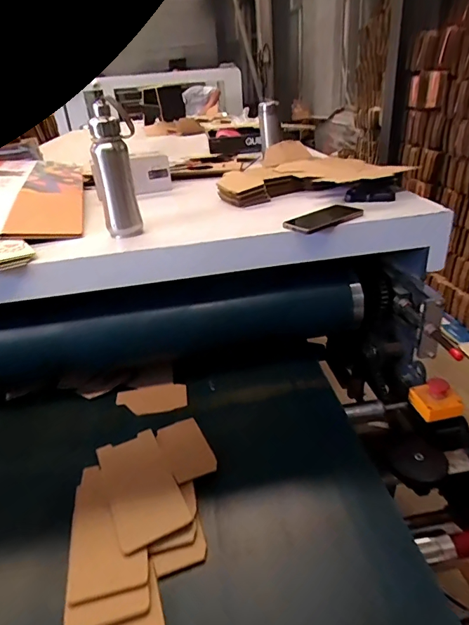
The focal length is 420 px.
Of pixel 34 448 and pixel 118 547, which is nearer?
pixel 118 547

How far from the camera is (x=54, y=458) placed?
0.850 meters

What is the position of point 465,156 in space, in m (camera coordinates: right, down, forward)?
(1.324, -0.894, 2.397)

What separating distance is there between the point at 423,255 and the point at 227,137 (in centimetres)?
113.7

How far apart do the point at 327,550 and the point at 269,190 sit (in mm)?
819

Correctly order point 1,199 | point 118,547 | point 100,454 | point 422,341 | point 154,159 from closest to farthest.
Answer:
point 118,547, point 100,454, point 422,341, point 1,199, point 154,159

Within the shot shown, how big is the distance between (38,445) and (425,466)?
0.780 meters

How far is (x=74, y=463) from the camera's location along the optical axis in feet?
2.710

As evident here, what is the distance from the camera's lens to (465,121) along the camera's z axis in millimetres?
2405

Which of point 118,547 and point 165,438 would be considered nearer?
point 118,547

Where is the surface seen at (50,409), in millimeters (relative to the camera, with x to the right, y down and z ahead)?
(-435, 229, 992)

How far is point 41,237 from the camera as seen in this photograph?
88.8 centimetres

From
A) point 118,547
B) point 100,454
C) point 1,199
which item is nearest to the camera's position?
point 118,547

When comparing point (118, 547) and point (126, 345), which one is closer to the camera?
point (118, 547)

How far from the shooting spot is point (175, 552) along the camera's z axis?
64.9 centimetres

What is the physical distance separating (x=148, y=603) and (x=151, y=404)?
430mm

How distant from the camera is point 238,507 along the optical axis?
71.4 centimetres

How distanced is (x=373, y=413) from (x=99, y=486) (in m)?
0.579

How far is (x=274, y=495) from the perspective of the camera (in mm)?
726

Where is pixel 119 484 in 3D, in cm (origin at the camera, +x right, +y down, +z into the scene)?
(-21.0, 31.2, 76.1)

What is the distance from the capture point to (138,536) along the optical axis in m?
0.663

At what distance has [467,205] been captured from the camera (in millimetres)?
2432

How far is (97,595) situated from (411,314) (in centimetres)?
82.1
